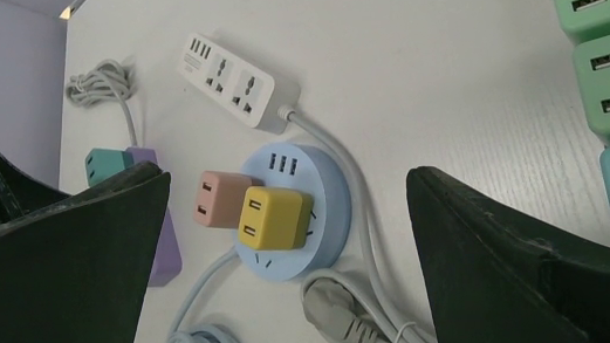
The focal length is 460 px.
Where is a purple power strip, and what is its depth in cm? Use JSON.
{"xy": [168, 262], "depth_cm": 46.3}
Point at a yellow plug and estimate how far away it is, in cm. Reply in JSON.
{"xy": [274, 223], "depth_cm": 30.6}
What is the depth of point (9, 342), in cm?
6.9
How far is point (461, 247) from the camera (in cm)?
10.5
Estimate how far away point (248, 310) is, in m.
0.397
